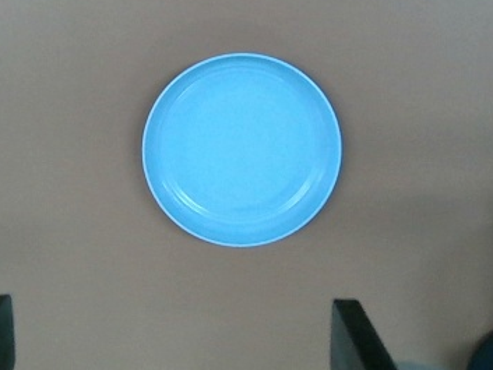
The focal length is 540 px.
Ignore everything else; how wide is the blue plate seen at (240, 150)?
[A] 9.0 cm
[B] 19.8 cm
[B]
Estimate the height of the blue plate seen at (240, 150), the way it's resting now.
1.7 cm
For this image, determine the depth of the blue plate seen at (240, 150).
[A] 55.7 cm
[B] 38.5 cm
[A]
